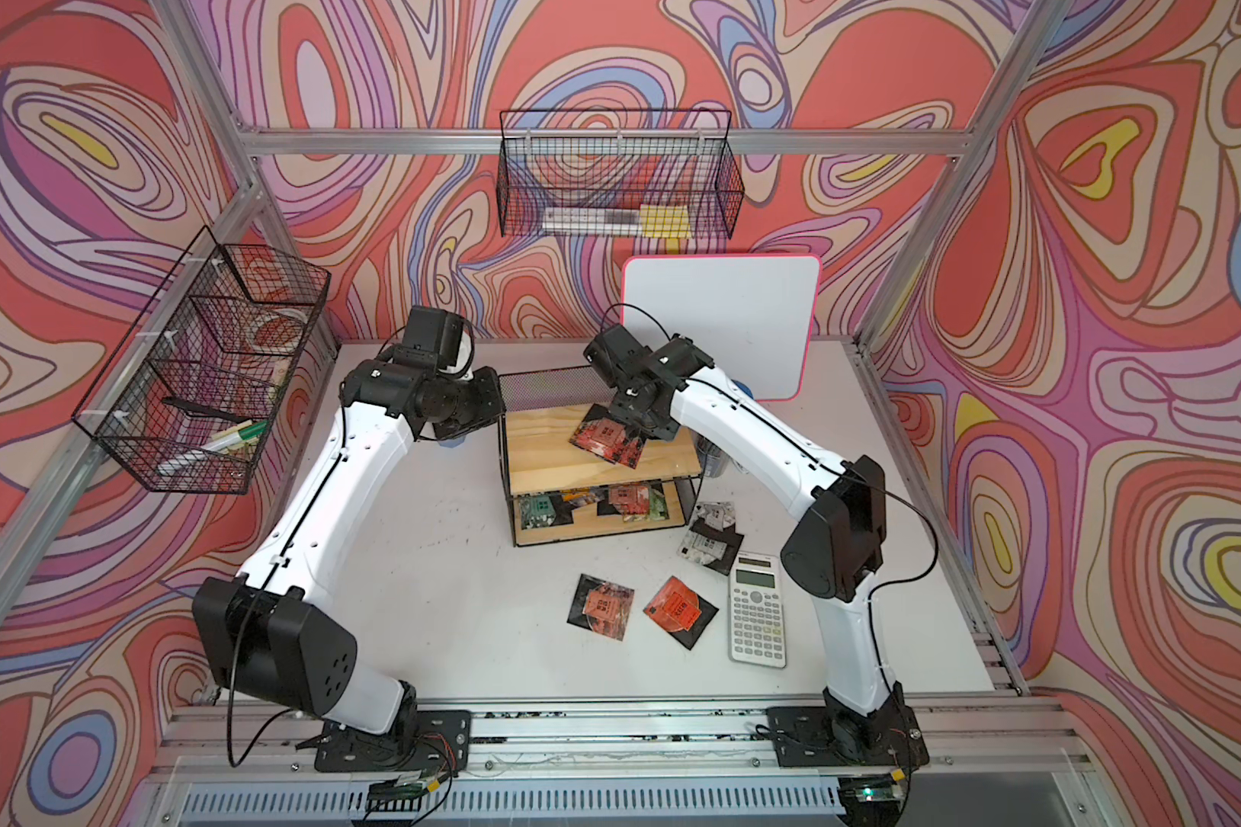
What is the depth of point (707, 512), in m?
0.941
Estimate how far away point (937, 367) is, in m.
1.023
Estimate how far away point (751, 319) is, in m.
1.003
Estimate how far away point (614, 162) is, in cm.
97.2
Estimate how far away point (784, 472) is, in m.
0.536
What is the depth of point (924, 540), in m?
0.937
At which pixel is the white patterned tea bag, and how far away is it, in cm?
(712, 538), 92.2 cm
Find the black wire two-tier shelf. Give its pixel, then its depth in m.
(559, 487), 0.803 m
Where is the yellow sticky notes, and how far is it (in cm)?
(655, 216), 92.4 cm
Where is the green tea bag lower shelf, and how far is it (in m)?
(537, 511), 0.946 m
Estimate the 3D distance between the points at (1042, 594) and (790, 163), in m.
0.771
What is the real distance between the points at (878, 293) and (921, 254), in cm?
12.8
